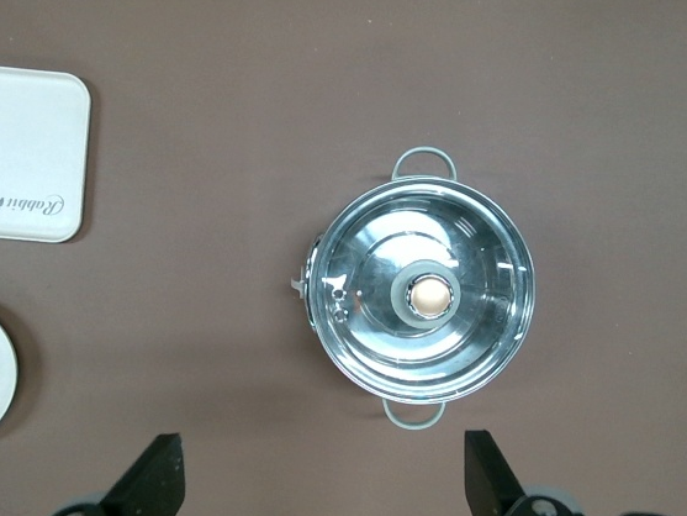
the lidded pot seen at [423, 296] lateral displacement (centimetres): right by 7.8
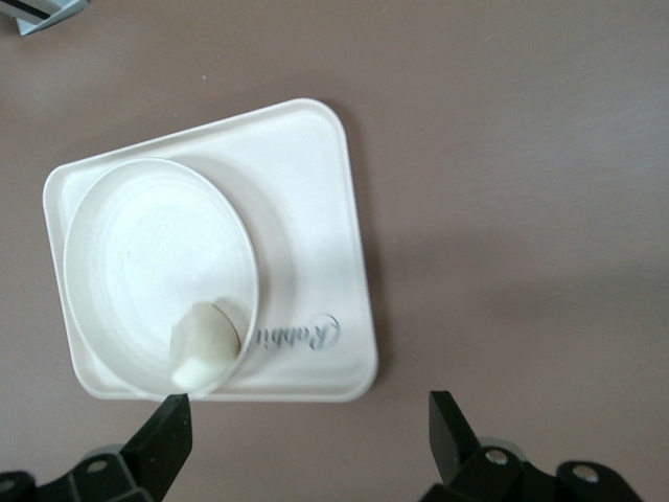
the plate seen at [137, 263] lateral displacement (centimetres): left by 16.5
